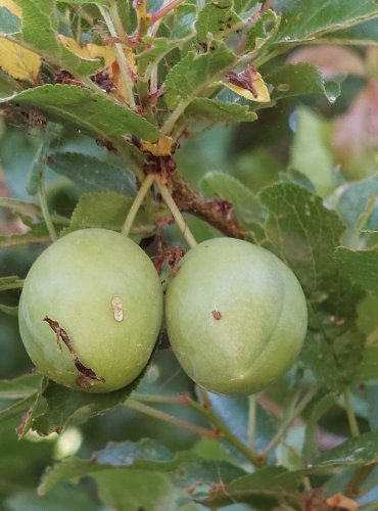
> What would you say the width of the unripe plum fruit located at (92, 311) is?
28 millimetres.
> The length of the plum fruit pair is what?
58 millimetres.
> How long does the green leaf located at (143, 461) measure from end to end?
51 millimetres.
